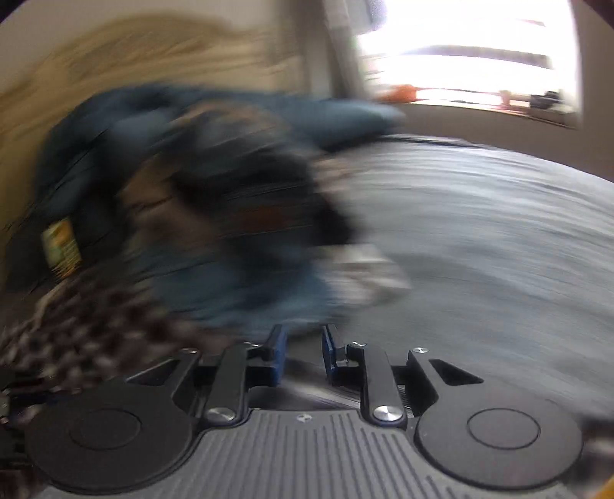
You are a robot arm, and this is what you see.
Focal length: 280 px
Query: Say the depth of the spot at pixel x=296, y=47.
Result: Depth: 1501 mm.
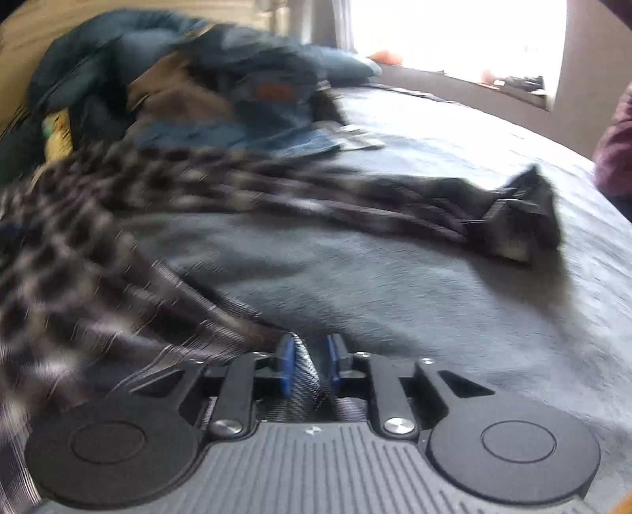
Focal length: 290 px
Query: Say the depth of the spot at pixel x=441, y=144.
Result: Depth: 521 mm.
